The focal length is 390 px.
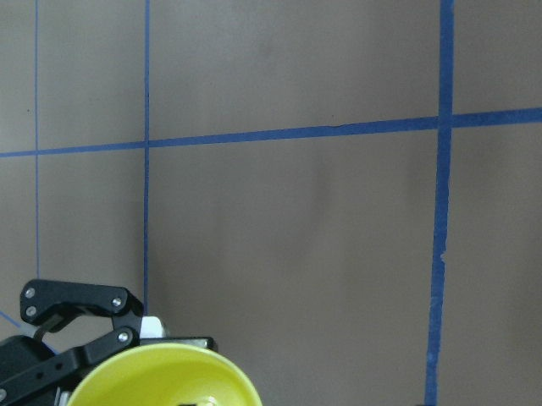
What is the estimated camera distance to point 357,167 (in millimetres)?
346

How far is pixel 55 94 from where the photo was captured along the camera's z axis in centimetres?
74.2

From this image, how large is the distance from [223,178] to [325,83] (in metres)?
0.16

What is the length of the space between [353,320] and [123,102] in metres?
0.46

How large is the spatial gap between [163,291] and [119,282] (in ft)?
0.38

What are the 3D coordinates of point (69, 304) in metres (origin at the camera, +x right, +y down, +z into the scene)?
(-0.115, 0.059, 0.224)

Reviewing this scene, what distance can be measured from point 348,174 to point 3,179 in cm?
93.3

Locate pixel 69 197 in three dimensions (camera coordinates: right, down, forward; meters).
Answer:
(-0.372, -0.008, 0.718)

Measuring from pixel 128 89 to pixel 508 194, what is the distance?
1.685 ft

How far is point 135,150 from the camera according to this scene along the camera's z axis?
1.876 ft

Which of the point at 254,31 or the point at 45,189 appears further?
the point at 45,189

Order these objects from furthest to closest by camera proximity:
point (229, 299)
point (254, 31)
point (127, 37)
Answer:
point (127, 37) → point (229, 299) → point (254, 31)

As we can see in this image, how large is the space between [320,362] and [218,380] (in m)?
0.20

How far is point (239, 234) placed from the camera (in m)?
0.44

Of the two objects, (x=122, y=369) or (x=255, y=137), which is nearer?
(x=122, y=369)

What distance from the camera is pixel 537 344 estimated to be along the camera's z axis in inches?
10.41

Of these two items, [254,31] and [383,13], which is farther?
[254,31]

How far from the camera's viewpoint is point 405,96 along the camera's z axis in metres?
0.32

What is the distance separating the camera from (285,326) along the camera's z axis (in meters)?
0.40

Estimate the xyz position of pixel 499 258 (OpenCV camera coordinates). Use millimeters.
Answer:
(162, 41, 278)

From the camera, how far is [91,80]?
0.65 metres

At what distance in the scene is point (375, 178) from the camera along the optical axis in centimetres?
33.6

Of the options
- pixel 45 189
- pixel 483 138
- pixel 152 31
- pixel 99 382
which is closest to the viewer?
pixel 99 382
